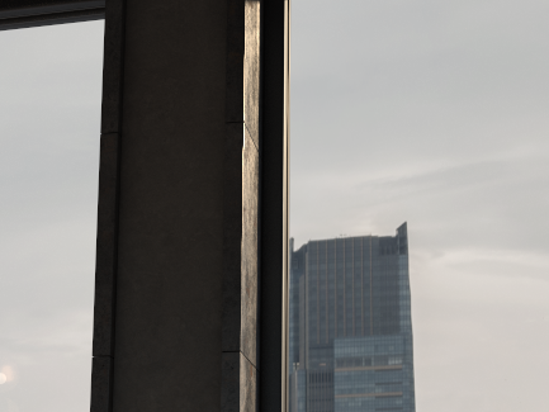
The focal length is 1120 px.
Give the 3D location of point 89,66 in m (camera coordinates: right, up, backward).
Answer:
(-0.55, 0.41, -3.40)

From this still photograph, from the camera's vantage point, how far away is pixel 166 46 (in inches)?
121

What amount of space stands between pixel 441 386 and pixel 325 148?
0.74 meters

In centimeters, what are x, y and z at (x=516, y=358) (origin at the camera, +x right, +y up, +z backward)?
(62, -39, -288)

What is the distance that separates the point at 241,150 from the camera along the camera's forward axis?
289cm

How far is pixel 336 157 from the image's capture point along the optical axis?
3161mm

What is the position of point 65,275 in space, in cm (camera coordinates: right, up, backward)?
(-60, -19, -318)

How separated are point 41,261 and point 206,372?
0.74 metres

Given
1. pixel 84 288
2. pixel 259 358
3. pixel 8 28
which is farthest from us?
pixel 8 28

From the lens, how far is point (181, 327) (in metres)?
2.79

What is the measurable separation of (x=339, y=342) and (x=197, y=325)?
419mm

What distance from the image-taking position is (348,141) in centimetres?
317

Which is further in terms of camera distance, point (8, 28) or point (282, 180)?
point (8, 28)

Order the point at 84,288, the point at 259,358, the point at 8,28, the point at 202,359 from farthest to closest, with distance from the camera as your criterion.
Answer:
the point at 8,28, the point at 84,288, the point at 259,358, the point at 202,359

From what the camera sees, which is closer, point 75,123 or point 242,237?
point 242,237

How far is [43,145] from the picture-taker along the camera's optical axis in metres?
3.34

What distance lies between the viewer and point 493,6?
323cm

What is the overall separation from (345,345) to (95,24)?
49.0 inches

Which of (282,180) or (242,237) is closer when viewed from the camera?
(242,237)

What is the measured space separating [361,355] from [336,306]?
0.50 feet

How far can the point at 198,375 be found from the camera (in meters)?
2.73

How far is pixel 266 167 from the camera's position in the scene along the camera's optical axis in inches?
124

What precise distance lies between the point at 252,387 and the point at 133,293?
387 mm
